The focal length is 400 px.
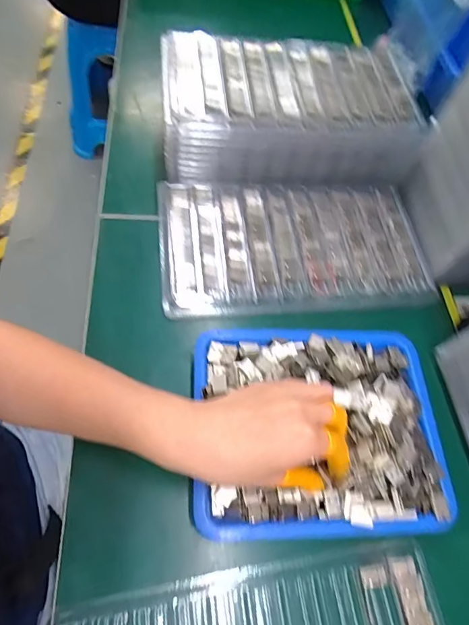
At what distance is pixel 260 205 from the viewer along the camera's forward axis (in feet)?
1.549

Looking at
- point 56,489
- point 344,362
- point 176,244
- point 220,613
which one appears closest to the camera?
point 220,613

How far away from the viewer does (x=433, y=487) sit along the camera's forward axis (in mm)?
334

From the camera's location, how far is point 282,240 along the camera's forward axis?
0.451 meters

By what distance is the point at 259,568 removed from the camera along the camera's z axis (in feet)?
1.041

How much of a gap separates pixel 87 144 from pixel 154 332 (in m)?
1.310

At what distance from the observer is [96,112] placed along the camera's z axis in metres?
1.358

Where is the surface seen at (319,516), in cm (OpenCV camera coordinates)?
(6.8, 16.3, 32.3)

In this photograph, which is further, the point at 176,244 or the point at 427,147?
the point at 427,147

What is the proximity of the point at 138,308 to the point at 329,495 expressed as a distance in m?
0.241

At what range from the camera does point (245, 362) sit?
36.7cm

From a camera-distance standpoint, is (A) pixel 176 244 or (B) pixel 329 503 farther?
(A) pixel 176 244

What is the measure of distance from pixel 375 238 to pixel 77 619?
1.459ft

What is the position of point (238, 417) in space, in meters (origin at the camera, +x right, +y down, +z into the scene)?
(0.003, 0.073, 0.279)

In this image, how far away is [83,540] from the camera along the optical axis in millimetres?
319

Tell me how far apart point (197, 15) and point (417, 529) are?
883mm

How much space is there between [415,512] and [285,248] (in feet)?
0.904

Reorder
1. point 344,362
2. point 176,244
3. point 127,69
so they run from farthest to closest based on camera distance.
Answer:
point 127,69 > point 176,244 > point 344,362

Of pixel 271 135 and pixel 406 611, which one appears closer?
pixel 406 611

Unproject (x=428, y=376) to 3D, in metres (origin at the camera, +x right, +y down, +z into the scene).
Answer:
(0.210, 0.069, 0.436)

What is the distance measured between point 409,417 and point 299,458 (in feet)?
0.457

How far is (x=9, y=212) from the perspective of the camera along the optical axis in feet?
4.785

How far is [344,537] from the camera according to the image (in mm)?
329
